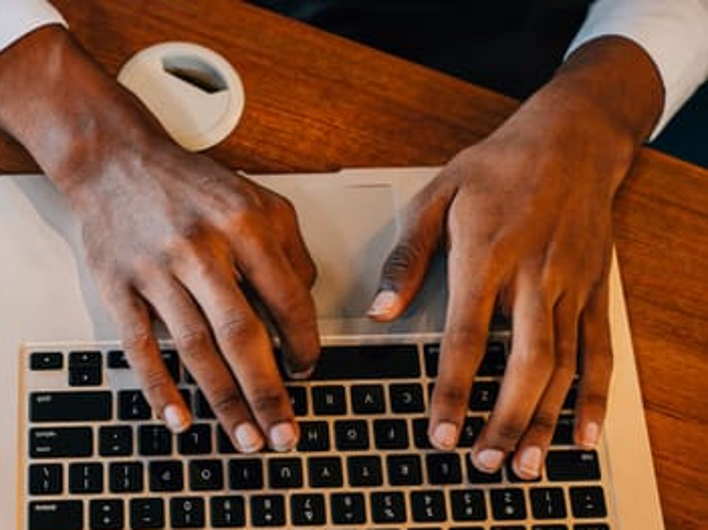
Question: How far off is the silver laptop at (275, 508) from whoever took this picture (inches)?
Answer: roughly 27.3 in

